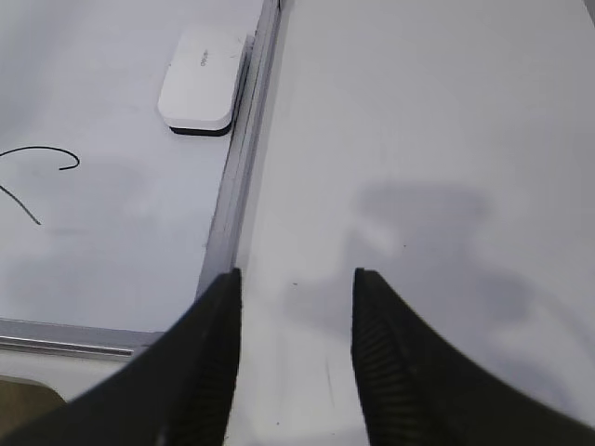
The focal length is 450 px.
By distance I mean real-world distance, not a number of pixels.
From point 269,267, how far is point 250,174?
89 mm

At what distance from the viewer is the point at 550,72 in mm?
460

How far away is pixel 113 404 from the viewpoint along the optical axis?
0.218 ft

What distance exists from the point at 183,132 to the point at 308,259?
0.160 metres

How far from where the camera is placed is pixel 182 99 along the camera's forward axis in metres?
0.391

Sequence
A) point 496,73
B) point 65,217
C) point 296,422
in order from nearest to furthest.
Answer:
point 296,422 → point 65,217 → point 496,73

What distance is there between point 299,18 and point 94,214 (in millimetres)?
312

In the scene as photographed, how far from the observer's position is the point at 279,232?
36.0 centimetres

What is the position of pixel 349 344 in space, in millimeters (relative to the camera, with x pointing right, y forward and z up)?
(34, 311, -94)

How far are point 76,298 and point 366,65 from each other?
1.116ft

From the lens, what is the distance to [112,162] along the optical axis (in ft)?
1.269

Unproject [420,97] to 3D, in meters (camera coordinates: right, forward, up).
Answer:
(0.117, 0.443, 0.105)

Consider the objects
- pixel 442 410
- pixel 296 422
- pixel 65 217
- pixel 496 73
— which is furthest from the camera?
pixel 496 73

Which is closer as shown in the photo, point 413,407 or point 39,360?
point 413,407

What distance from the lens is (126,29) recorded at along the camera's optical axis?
49.2 cm

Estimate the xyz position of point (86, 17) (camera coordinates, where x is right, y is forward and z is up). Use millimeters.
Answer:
(-233, 504, 207)

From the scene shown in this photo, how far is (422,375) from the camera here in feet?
0.241

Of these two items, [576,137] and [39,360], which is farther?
[576,137]

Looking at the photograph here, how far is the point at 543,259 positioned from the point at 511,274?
0.096ft

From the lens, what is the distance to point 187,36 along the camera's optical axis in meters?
0.437

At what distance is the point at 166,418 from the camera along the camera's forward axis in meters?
0.063

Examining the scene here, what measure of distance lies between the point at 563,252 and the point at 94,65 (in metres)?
0.454

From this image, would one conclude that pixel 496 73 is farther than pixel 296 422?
Yes
